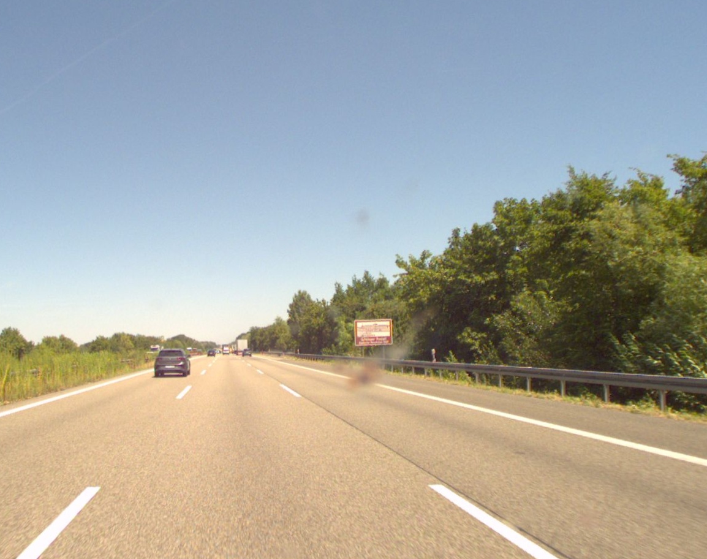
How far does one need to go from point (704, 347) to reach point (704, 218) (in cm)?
473

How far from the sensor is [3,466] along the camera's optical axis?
675 centimetres

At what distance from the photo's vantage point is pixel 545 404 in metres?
16.1

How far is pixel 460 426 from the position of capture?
451 inches

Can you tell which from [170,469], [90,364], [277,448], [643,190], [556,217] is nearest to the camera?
[170,469]

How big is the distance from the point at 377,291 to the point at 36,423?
68726 mm

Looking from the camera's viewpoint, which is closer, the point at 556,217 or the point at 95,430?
the point at 95,430

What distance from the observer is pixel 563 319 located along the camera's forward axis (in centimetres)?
2699

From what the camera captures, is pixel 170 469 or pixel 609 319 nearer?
pixel 170 469

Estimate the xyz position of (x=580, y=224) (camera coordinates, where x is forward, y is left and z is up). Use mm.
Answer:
(22538, -7201, 1691)

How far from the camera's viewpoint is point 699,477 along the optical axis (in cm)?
742

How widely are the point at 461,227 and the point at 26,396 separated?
1088 inches

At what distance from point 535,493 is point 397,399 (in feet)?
35.9

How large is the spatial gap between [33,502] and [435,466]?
472 centimetres

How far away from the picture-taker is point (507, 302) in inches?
1332

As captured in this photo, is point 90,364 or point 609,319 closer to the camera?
point 609,319

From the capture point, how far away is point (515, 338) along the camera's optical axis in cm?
3052

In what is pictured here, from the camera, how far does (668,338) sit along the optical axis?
19.7 meters

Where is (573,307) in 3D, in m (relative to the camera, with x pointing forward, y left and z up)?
(27.51, -8.70, -1.31)

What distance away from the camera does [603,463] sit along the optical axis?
819 cm

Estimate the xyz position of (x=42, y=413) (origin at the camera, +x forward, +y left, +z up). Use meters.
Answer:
(12.80, 7.45, -3.13)

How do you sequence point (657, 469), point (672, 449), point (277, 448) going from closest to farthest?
point (657, 469) < point (277, 448) < point (672, 449)

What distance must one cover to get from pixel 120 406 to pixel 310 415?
18.0 feet
